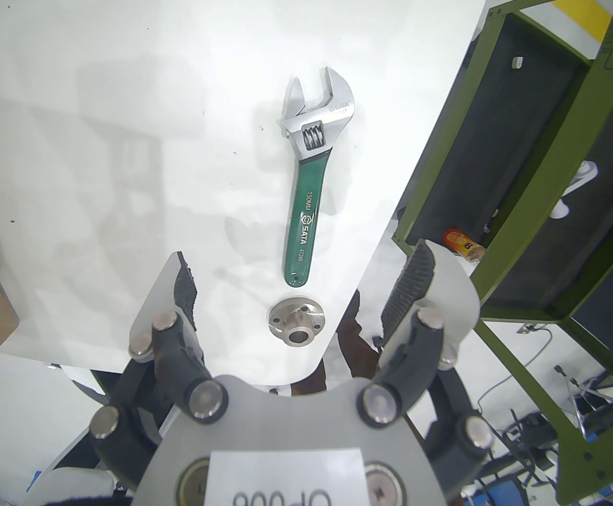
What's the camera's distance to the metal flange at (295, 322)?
20.6 centimeters.

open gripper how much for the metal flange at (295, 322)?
4.7 centimeters.

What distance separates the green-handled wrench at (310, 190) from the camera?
15.3 centimeters.

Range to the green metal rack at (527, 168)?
68.4 centimeters.

